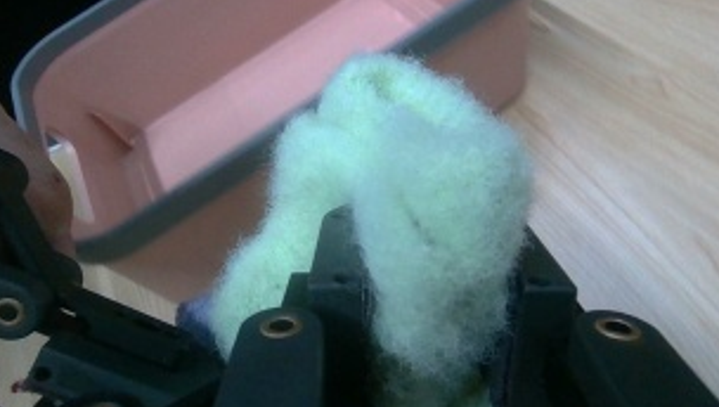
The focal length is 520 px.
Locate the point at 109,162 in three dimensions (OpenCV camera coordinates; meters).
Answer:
(-0.170, -0.028, 0.354)

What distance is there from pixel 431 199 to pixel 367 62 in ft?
0.092

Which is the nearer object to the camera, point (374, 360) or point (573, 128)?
point (374, 360)

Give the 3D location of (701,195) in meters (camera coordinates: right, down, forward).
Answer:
(0.159, -0.004, 0.235)

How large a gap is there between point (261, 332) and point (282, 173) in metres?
0.033

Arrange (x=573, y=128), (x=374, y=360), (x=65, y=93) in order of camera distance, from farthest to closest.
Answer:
(x=65, y=93) > (x=573, y=128) > (x=374, y=360)

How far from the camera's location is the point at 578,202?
0.252 meters

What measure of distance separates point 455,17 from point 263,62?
0.650ft

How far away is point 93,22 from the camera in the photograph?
0.333 metres

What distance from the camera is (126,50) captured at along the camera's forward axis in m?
0.351

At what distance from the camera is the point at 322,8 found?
0.396 metres

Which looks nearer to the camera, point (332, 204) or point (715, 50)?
point (332, 204)

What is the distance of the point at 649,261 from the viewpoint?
22.6cm

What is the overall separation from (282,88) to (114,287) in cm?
17.0

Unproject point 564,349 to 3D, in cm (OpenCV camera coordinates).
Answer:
(2.9, 2.1, 7.3)

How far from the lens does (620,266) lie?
228 mm

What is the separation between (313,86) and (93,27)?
144 millimetres

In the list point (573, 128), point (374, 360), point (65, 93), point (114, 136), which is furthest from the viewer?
point (114, 136)

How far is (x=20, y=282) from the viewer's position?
3.44 inches

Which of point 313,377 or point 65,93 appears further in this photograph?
point 65,93

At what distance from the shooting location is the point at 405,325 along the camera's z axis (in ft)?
0.242

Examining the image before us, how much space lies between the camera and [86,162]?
319 mm

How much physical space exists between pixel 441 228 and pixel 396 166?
1.1cm
